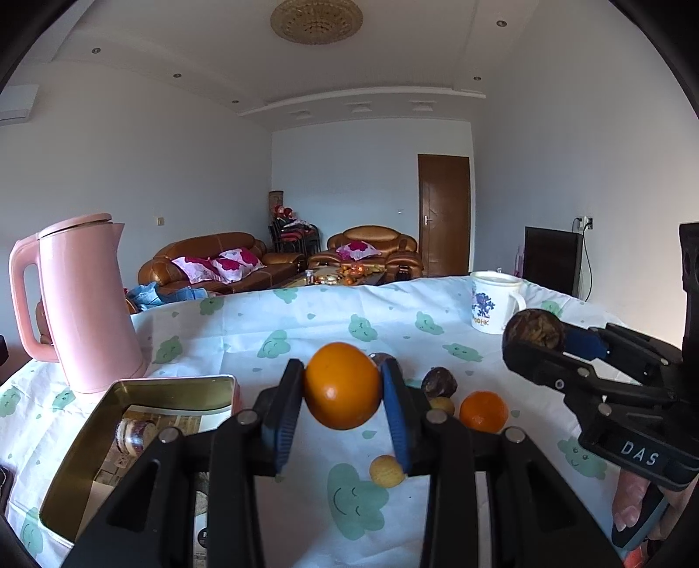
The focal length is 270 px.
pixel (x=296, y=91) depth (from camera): 292 cm
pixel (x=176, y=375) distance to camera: 30 cm
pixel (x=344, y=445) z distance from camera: 21 cm
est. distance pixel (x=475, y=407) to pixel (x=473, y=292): 28 cm
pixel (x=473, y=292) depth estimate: 44 cm
